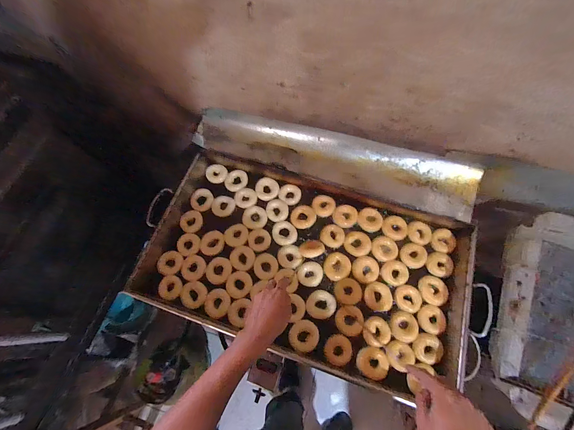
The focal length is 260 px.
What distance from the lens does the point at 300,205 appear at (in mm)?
828

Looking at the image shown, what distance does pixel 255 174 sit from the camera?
33.92 inches

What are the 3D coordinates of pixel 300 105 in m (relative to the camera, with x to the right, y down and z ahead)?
(0.035, -0.290, 0.688)

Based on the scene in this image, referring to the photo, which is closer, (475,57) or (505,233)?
(475,57)

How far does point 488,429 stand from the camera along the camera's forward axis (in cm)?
37.9

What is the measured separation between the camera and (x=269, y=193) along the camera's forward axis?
850 mm

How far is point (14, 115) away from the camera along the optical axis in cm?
55.8

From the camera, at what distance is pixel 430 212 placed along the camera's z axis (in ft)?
2.383

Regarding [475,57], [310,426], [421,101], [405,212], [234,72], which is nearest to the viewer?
[475,57]

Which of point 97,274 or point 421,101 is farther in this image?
point 97,274

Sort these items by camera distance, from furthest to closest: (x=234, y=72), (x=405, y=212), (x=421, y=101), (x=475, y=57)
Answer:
1. (x=405, y=212)
2. (x=234, y=72)
3. (x=421, y=101)
4. (x=475, y=57)

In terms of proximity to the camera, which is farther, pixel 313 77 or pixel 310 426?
pixel 310 426

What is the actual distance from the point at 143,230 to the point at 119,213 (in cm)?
12.8

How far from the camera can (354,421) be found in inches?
49.69

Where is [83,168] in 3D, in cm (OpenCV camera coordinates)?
(-62.1, -14.3, 79.2)

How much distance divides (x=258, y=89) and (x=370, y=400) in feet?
4.841

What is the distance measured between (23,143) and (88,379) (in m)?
1.078

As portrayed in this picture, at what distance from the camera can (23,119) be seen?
0.581 m

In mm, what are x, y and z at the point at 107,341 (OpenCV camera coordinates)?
(-896, 631, 1291)

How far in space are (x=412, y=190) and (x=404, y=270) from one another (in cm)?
23.3

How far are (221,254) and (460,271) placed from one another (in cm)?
66.8

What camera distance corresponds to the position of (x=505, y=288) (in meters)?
0.719

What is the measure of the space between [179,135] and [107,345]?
43.33 inches
